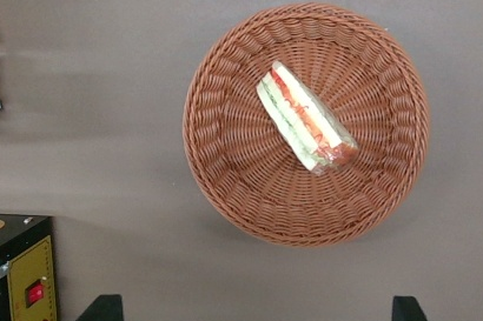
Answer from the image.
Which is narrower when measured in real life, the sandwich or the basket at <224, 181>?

the sandwich

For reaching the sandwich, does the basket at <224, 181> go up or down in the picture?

up

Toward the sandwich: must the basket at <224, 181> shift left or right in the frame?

right

